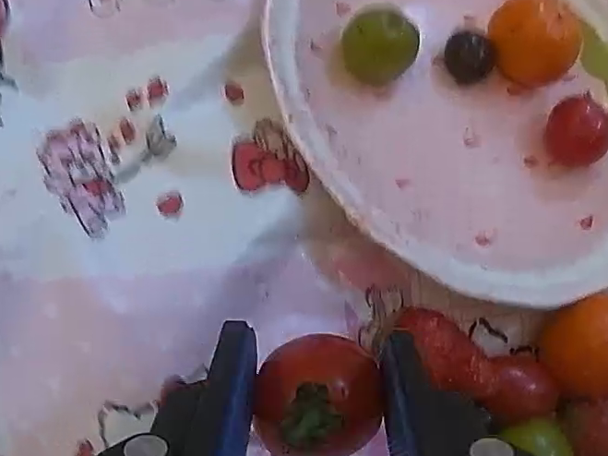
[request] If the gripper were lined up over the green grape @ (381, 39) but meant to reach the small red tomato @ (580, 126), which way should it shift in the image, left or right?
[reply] right
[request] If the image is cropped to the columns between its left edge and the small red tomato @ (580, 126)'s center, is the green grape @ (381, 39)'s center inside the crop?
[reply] yes
